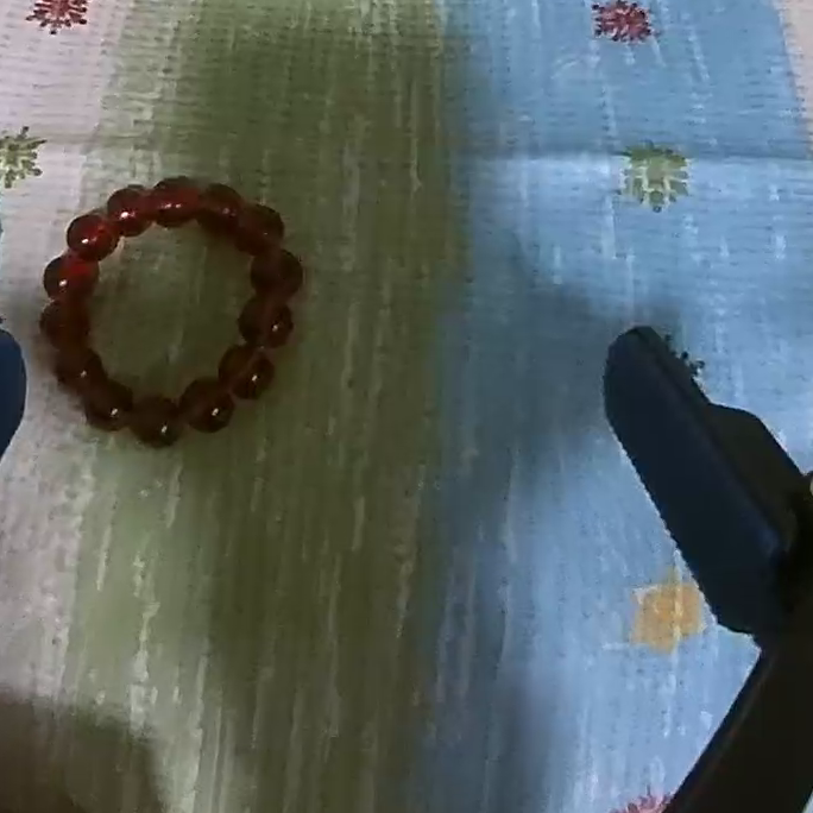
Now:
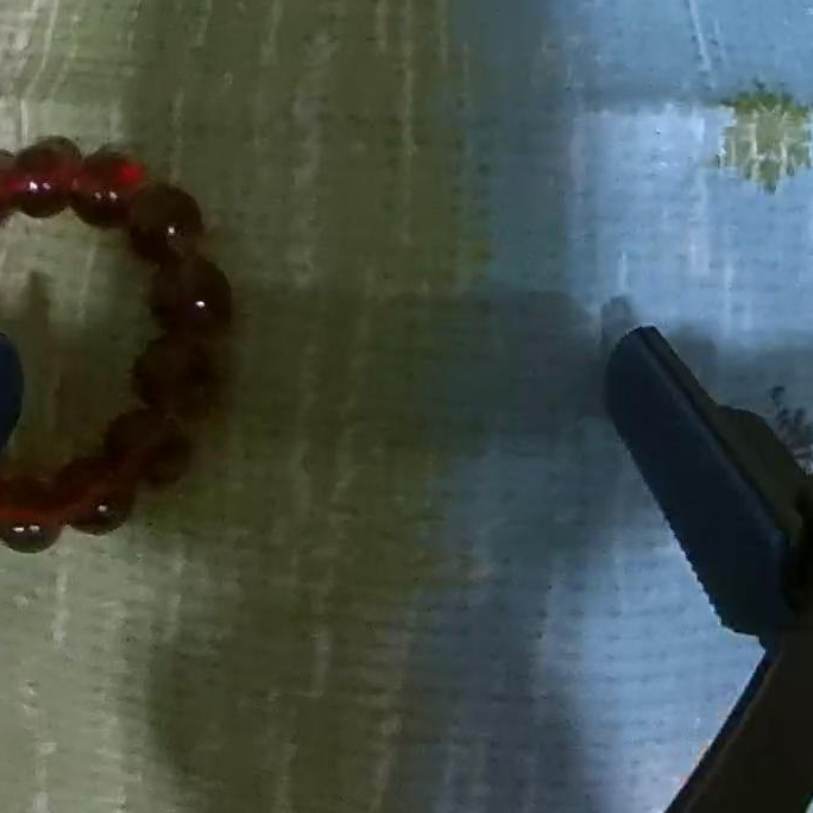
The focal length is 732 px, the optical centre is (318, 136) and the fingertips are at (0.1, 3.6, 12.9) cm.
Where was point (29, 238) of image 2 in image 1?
[160, 241]
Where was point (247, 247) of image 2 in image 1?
[313, 244]
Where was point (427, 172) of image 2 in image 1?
[427, 197]
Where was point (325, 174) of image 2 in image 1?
[362, 199]
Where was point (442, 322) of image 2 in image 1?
[437, 289]
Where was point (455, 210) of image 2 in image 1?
[445, 220]
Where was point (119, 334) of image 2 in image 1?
[226, 298]
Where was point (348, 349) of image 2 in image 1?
[377, 305]
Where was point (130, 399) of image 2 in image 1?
[234, 339]
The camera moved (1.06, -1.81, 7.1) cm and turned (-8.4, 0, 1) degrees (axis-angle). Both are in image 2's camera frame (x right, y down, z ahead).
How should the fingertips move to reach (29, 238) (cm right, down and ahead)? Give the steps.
Match in image 1: (160, 241)
Lens distortion: too large to triangulate
Depth ~ 12.7 cm
Right of the camera ~ -5.4 cm
Down from the camera ~ 1.9 cm
From the fingertips = (right, down, depth) - fingertips = (-5.4, 1.9, 12.7) - (0.1, 3.6, 12.9) = (-5.5, -1.7, -0.2) cm
Between the fingers? no
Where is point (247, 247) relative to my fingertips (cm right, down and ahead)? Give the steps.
Match in image 1: (313, 244)
Lens distortion: small
Corrected for the turn = (313, 244) rotated by (8.4, 0, -1) degrees = (314, 136)
Disparity in y = 136 - 247 = -111 px
Pixels from centre = 136 - 136 = 0 px
Depth = (focal length * move down - pixels from centre * move ahead) / disparity = (732 * (-1.81) - 0 * 7.1) / (-111) = (-1324.92 - 0) / (-111) = -1324.92 / (-111) = 11.9 cm
Right of the camera = (x - centre x) * depth / focal length = (247 - 318) * 11.9 / 732 = -1.2 cm
Down from the camera = (y - centre y) * depth / focal length = (247 - 136) * 11.9 / 732 = 1.8 cm
From the fingertips = (right, down, depth) - fingertips = (-1.2, 1.8, 11.9) - (0.1, 3.6, 12.9) = (-1.3, -1.8, -1.0) cm
Between the fingers? no
